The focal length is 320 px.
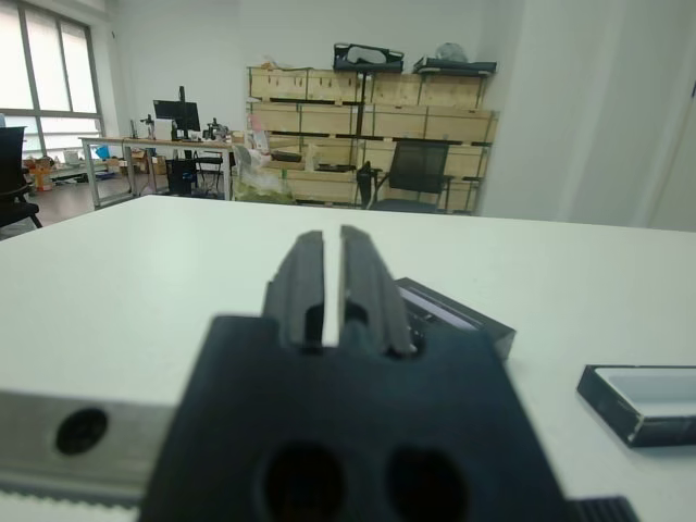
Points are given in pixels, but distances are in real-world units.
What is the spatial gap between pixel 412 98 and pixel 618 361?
3.00 m

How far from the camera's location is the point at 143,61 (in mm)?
3493

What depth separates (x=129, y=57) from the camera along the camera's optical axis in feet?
11.51

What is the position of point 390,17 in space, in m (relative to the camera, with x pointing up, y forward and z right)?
(2.223, 2.892, 0.561)

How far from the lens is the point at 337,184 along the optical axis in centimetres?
278.2

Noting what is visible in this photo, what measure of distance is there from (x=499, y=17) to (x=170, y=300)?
3.33 meters

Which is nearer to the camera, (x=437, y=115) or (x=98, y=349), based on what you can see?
(x=98, y=349)

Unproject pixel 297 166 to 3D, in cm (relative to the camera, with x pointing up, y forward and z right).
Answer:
(84.6, 281.2, -27.6)

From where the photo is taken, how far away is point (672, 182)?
2.19 meters

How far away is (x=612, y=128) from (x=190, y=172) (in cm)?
376.1

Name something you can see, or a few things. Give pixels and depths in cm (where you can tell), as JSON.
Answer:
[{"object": "lid", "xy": [461, 320]}, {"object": "box", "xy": [643, 400], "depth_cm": 18.0}]

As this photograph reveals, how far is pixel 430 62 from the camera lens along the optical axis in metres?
2.65

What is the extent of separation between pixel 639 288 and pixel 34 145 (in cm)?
504.9

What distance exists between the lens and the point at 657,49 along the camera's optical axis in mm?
2044

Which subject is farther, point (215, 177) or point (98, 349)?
point (215, 177)

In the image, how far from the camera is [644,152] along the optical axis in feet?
7.33

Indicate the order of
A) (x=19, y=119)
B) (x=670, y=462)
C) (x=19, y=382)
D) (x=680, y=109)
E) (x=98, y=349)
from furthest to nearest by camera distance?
(x=19, y=119)
(x=680, y=109)
(x=98, y=349)
(x=19, y=382)
(x=670, y=462)

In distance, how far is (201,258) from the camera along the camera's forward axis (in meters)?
0.40
